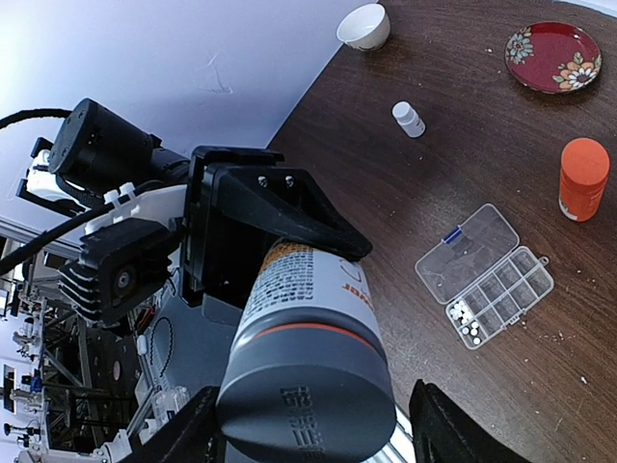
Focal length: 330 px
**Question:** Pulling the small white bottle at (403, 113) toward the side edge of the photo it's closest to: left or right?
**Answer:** Right

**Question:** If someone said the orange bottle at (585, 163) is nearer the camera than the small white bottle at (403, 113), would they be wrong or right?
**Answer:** Right

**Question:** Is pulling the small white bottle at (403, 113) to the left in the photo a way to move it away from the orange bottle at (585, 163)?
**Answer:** Yes

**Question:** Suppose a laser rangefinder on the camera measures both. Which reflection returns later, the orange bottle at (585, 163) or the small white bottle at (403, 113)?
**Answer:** The small white bottle

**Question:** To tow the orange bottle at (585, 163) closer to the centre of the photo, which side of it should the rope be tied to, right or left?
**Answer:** Left

